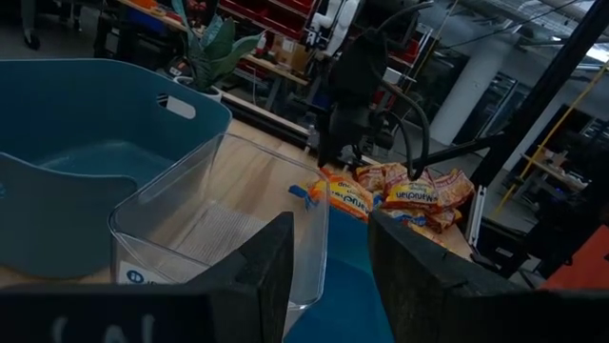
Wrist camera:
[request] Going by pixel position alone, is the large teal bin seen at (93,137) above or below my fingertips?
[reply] above
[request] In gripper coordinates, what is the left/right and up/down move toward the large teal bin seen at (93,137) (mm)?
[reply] left: 307 millimeters; down: 41 millimeters
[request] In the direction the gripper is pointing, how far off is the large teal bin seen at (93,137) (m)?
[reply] around 0.319 meters
